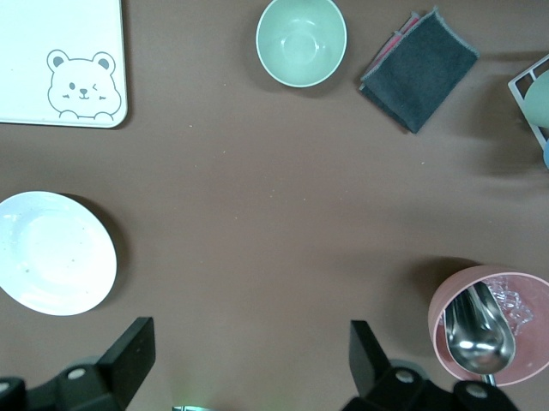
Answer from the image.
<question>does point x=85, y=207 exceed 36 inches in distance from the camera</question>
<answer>no</answer>
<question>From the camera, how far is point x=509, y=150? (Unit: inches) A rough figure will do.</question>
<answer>20 inches</answer>
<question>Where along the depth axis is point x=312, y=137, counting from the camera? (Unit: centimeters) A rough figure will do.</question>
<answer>52 centimeters</answer>
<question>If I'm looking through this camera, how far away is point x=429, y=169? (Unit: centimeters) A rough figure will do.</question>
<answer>53 centimeters</answer>
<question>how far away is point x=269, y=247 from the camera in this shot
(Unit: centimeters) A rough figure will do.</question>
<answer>57 centimeters</answer>
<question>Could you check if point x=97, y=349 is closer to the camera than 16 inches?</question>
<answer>no</answer>
